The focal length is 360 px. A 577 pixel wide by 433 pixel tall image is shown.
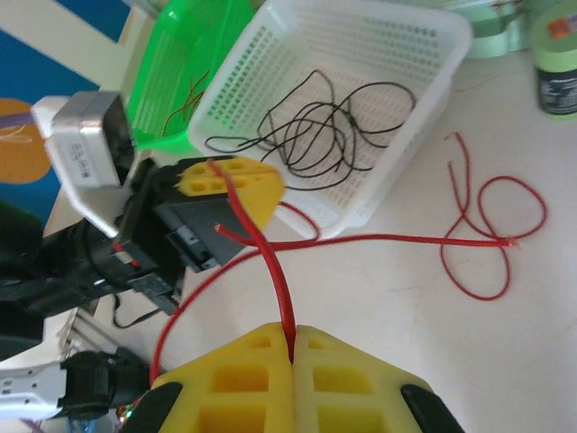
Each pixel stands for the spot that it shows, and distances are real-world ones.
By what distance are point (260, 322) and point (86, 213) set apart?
34.8 cm

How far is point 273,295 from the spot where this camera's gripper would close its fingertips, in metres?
0.413

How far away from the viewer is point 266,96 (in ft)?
1.968

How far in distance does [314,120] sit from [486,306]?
0.344 metres

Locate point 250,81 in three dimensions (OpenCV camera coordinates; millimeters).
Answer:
(-60, -221, 578)

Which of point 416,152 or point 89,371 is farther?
point 89,371

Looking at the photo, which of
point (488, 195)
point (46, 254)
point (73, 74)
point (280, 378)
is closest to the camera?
point (280, 378)

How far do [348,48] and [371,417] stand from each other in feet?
1.718

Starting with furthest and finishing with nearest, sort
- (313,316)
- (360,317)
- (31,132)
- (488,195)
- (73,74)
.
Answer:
(73,74)
(31,132)
(313,316)
(360,317)
(488,195)

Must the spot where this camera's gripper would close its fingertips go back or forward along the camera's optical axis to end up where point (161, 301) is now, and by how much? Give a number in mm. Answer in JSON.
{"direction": "forward", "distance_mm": 120}

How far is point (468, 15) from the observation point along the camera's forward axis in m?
0.363

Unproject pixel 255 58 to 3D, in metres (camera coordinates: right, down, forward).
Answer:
(-0.050, -0.254, 0.567)

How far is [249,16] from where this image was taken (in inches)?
26.01

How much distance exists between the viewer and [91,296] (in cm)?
23.9

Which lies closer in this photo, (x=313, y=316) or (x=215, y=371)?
(x=215, y=371)

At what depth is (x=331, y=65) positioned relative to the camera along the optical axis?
0.555m

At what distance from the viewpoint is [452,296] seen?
0.366 meters

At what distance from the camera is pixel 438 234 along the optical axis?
15.45 inches

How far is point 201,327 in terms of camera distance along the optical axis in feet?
1.847

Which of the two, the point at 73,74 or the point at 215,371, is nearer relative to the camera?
the point at 215,371

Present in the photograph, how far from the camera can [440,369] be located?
0.352 meters

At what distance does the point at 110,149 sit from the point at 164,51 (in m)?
0.707

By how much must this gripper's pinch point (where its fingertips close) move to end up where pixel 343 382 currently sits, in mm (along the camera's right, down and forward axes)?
(10, 1, -20)

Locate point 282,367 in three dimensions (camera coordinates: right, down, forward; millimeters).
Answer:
(-1, 30, 70)

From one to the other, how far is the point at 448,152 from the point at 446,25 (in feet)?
0.443

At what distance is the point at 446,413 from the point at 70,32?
3.030 ft

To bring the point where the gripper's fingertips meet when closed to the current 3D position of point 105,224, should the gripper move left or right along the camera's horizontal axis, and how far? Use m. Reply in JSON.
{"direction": "left", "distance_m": 0.105}
